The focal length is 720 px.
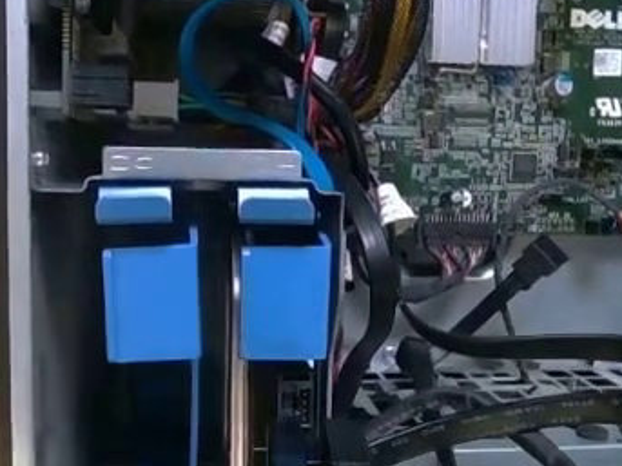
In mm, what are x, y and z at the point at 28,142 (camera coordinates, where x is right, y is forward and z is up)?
(-56, 138, 18)

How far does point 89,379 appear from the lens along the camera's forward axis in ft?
0.803

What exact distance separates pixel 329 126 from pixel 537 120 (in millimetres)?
128

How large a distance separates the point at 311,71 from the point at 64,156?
0.077m

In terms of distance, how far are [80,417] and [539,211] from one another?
20.6 centimetres

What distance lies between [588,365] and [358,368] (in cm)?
16.8

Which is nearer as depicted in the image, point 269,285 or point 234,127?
point 269,285

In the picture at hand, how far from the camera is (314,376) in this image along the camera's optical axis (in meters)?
0.170

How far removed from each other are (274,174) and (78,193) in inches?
1.71

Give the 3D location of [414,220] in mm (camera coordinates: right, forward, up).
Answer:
(41, 291, 5)

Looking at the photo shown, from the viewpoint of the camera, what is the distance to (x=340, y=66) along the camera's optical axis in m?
0.246

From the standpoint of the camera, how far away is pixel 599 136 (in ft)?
1.041

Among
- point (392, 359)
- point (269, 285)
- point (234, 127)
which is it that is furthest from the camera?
point (392, 359)

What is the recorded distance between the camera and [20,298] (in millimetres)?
141

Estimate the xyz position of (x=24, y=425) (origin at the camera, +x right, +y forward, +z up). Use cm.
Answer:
(-5.9, 14.4, -4.0)

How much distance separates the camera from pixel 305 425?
0.169m

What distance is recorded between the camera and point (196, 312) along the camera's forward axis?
0.161 m

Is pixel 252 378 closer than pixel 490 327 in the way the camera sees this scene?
Yes

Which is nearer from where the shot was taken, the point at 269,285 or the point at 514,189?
the point at 269,285

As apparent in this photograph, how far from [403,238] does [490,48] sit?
3.34 inches

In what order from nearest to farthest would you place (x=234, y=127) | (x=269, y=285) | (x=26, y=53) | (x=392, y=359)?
(x=26, y=53) → (x=269, y=285) → (x=234, y=127) → (x=392, y=359)

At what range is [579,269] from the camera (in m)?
0.336

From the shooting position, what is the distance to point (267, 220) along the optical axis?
0.157 meters
